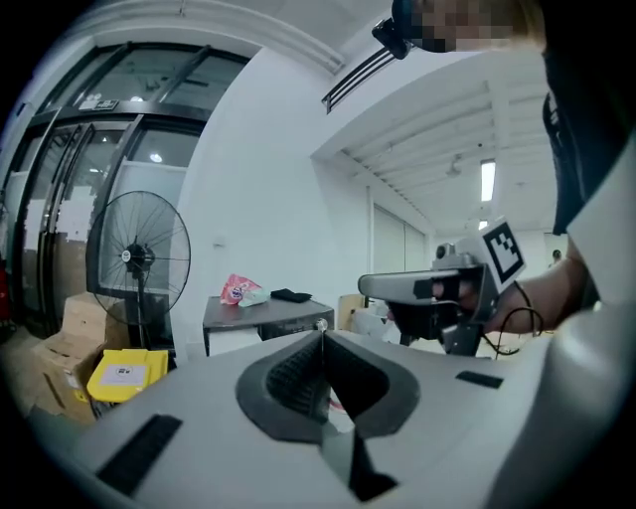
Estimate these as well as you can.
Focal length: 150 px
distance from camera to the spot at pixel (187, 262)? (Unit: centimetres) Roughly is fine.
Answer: 71 centimetres.
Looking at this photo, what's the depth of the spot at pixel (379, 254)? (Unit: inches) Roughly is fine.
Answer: 110 inches.
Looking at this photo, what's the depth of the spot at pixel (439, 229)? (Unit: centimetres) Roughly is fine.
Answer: 485 centimetres.
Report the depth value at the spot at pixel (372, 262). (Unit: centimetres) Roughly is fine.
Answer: 233 centimetres.
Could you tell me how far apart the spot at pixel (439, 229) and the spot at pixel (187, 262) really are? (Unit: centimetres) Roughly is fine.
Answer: 688 centimetres.
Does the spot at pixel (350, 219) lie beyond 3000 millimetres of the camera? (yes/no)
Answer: No.
